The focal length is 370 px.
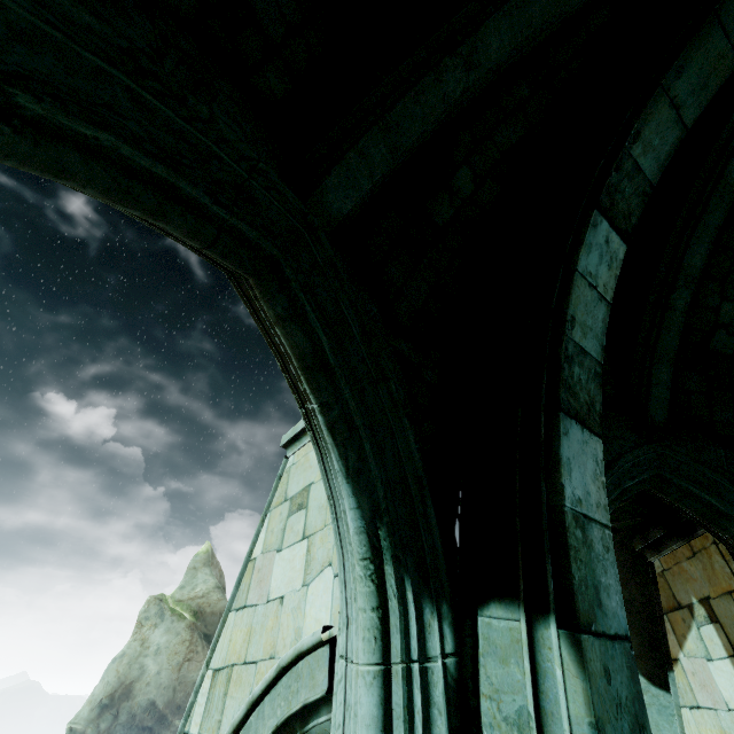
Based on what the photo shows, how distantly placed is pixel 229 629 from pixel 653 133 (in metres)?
5.03

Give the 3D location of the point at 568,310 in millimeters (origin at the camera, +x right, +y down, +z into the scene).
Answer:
(1100, -310, 2006)

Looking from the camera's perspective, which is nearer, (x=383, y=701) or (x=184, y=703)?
(x=383, y=701)

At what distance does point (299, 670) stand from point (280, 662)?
0.59 feet

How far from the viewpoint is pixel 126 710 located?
31109 mm

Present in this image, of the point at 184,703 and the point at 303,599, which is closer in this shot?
the point at 303,599

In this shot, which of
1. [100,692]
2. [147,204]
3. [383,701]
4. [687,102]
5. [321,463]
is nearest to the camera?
[147,204]

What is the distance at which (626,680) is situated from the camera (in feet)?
4.54

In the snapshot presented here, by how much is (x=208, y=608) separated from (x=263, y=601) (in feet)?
149

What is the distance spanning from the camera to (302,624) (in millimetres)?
2529

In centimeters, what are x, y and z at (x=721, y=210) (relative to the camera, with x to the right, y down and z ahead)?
(276, -122, 285)

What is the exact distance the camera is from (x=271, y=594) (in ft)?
10.0

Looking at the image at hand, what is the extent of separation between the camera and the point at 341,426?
5.64ft

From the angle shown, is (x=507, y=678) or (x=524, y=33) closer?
(x=507, y=678)

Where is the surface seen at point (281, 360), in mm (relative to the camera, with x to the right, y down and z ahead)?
(-452, -33, 1940)

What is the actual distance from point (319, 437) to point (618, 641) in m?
1.50

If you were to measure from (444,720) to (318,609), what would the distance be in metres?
1.31

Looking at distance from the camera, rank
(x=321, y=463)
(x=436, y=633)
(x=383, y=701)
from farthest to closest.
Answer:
(x=321, y=463) → (x=436, y=633) → (x=383, y=701)

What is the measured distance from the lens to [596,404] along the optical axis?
1998 mm

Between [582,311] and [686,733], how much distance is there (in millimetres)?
5515

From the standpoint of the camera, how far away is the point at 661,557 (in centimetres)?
455

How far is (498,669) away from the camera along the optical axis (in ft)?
4.61

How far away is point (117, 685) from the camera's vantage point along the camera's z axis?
3191 cm
